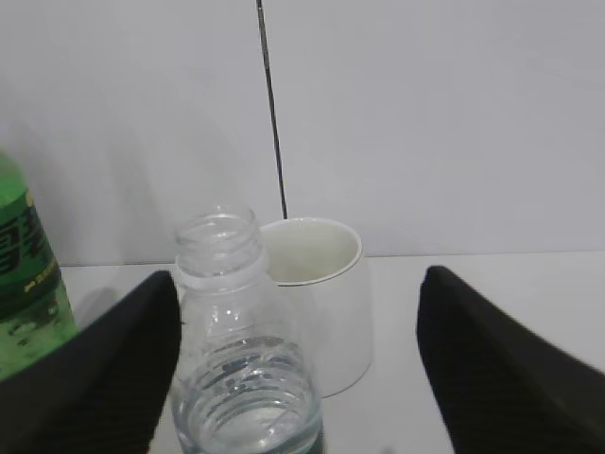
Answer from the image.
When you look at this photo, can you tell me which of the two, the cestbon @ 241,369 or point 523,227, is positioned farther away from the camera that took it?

point 523,227

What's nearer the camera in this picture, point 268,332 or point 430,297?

point 430,297

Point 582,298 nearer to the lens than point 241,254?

no

